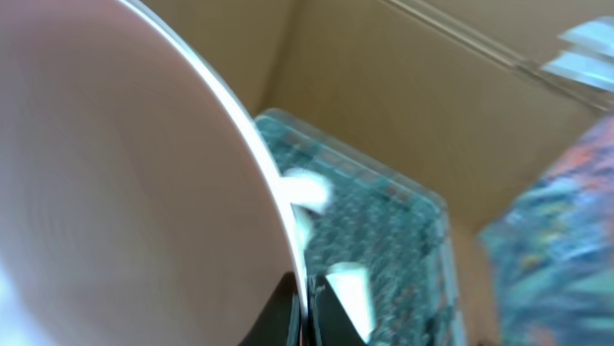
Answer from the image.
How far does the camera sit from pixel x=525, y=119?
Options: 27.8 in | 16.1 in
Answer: 27.8 in
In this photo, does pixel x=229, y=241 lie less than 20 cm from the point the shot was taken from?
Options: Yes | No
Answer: Yes
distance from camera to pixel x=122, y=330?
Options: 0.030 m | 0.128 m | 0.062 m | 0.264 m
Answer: 0.128 m
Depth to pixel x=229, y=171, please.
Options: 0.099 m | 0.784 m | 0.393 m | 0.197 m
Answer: 0.099 m
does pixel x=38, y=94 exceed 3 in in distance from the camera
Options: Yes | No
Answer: Yes
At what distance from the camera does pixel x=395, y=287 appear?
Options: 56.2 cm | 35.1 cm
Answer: 56.2 cm
